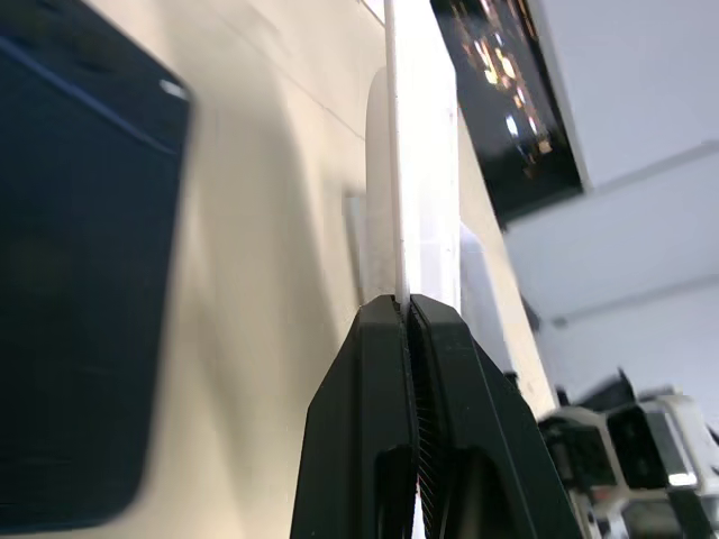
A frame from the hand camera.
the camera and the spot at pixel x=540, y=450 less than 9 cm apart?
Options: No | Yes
Yes
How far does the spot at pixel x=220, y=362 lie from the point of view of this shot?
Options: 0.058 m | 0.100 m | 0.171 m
0.171 m
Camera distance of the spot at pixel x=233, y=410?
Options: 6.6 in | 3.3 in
6.6 in
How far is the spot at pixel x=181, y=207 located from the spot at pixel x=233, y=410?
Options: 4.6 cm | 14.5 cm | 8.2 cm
8.2 cm
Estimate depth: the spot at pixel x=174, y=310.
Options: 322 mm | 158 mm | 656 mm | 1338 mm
158 mm
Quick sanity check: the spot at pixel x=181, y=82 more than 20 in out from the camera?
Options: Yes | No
No
